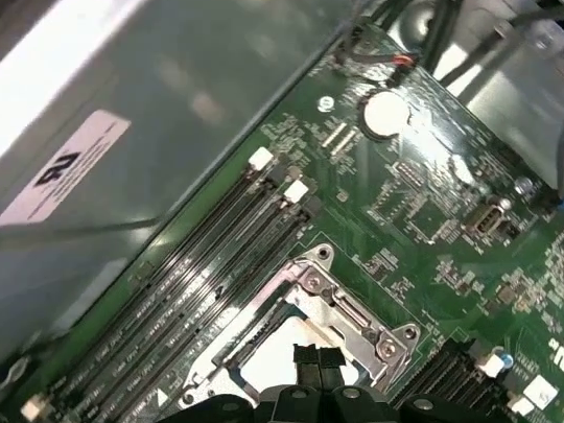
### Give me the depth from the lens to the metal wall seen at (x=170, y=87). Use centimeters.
9.8

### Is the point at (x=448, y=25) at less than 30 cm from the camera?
Yes

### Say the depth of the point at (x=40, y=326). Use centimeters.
17.8

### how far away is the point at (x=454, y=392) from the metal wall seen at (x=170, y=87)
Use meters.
0.184

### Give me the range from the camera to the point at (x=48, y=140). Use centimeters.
7.2

